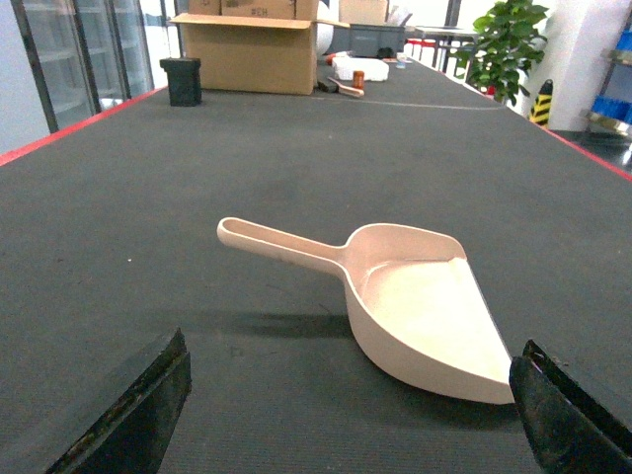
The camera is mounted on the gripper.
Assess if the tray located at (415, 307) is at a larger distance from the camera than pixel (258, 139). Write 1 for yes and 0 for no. 0
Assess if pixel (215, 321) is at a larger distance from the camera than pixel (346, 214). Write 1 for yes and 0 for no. 0
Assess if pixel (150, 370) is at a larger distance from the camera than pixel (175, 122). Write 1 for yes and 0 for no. 0
